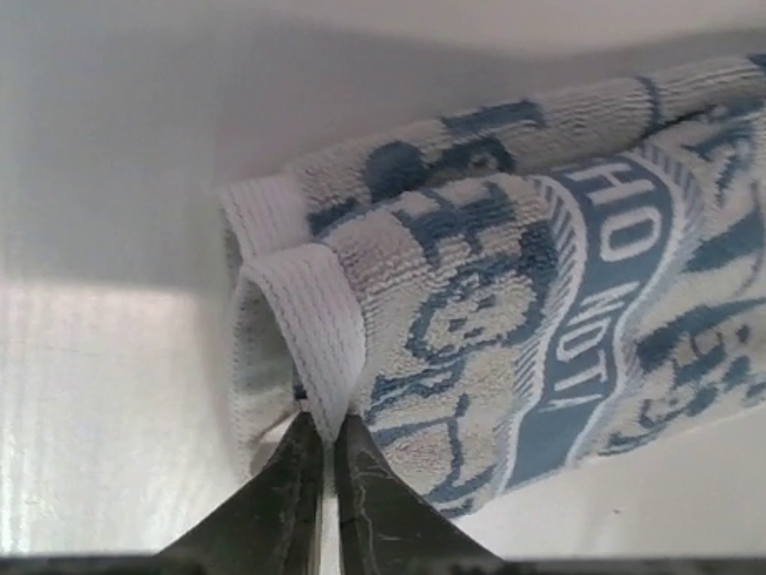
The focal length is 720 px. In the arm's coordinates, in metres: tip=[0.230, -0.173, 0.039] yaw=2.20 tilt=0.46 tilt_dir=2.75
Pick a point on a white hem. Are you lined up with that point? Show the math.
White hem: at (318, 314)
Where the gripper would land: (303, 385)
Offset right in the picture ≈ -0.002 m
Offset up in the picture ≈ 0.029 m
Picture right, in the arm's axes = (cos(yaw), sin(yaw)) = (cos(2.20), sin(2.20)) = (-0.589, 0.808)
Picture up, in the arm's axes = (-sin(yaw), cos(yaw)) = (-0.808, -0.589)
Move = offset right × picture right + offset up × picture up = -0.002 × (-0.589, 0.808) + 0.029 × (-0.808, -0.589) = (-0.022, -0.019) m
Goal = tip + move = (0.230, -0.173) + (-0.022, -0.019) = (0.208, -0.192) m
Distance to move = √((-0.022)² + (-0.019)²) = 0.029 m
Lined up (within 0.02 m)? 0.029 ≥ 0.02, so no
